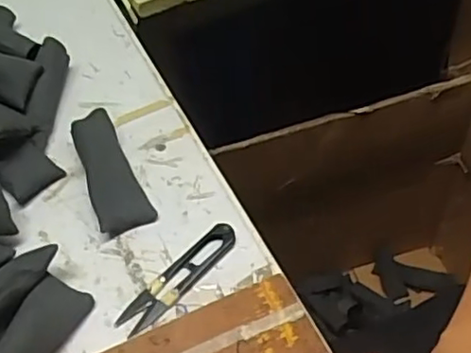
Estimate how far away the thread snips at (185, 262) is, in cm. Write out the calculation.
Edges: (117, 327), (226, 223)
True span: about 10.3 cm
Apparent span = sqrt((226 - 117)^2 + (327 - 223)^2) = 151 px
Focal length: about 620 px
Distance from the camera = focal length * true span / apparent span = 620 * 10.3 / 151 = 42.3 cm
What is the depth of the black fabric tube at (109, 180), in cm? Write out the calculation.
Edges: (76, 120), (131, 229)
True span: about 9.4 cm
Apparent span = sqrt((131 - 76)^2 + (229 - 120)^2) = 122 px
Distance from the camera = focal length * true span / apparent span = 620 * 9.4 / 122 = 47.8 cm
